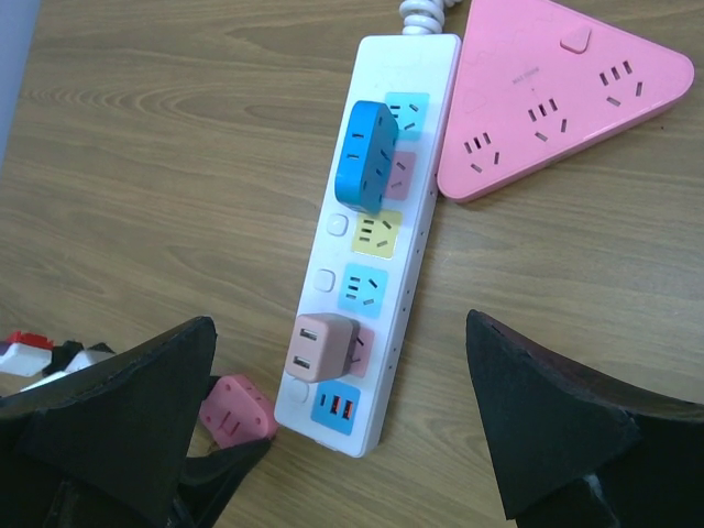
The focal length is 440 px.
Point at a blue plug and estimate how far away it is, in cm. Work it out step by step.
Pixel: (372, 129)
Edge pixels: (355, 209), (378, 103)
Size in pixels = sqrt((378 - 355)^2 + (209 - 103)^2) = 108 px
Real size ≈ 6.3 cm
Depth = focal length * real size / size in pixels = 440 * 6.3 / 108 = 25.7 cm
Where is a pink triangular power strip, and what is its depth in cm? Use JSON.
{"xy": [553, 81], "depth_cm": 25.3}
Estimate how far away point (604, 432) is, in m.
0.068
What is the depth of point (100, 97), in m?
0.499
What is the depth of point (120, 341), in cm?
45.0
